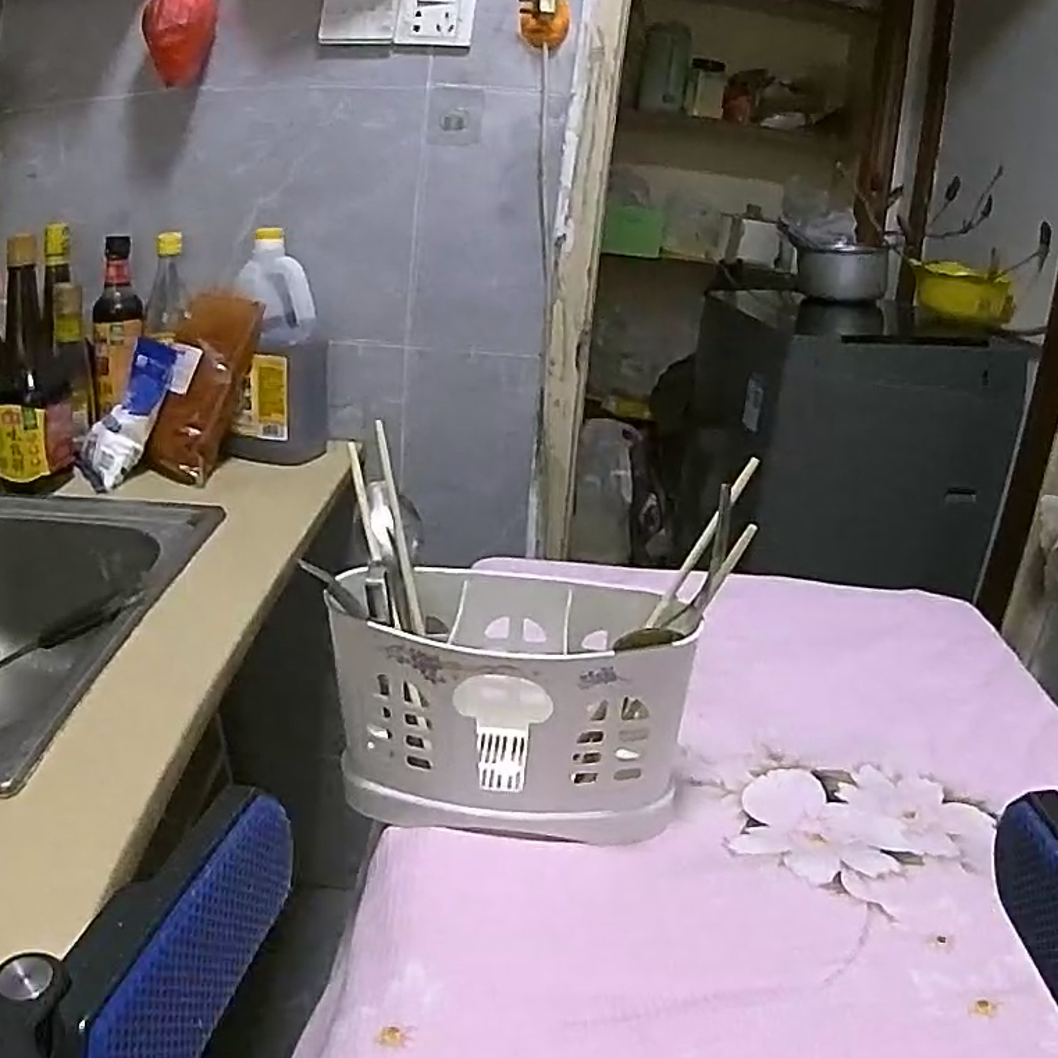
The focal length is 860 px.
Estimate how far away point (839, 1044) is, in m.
0.331
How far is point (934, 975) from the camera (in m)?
0.371
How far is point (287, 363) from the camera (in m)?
0.820
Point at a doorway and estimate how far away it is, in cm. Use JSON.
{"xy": [852, 209], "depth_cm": 209.7}
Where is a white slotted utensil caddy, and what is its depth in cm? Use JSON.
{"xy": [512, 716], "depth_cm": 40.4}
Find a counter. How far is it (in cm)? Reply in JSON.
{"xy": [102, 779], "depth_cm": 40.6}
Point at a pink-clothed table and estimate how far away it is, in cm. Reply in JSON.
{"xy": [741, 1057], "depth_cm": 32.3}
